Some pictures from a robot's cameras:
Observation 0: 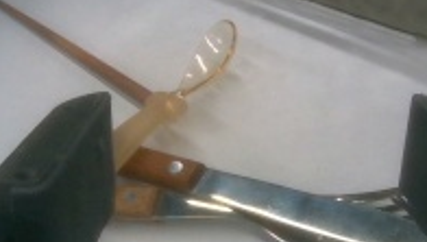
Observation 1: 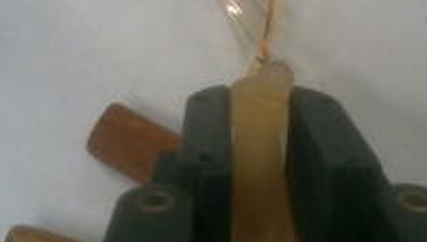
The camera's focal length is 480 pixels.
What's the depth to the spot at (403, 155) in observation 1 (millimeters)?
111

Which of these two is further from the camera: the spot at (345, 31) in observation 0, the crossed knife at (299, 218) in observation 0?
spot at (345, 31) in observation 0

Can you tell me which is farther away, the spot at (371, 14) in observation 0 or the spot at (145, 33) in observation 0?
spot at (145, 33) in observation 0

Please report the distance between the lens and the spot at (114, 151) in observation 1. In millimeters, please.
126

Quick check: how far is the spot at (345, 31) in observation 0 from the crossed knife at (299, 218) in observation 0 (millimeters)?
118

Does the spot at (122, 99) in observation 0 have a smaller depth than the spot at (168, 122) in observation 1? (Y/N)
N

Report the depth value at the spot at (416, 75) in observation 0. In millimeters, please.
214

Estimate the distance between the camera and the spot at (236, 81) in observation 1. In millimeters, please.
117

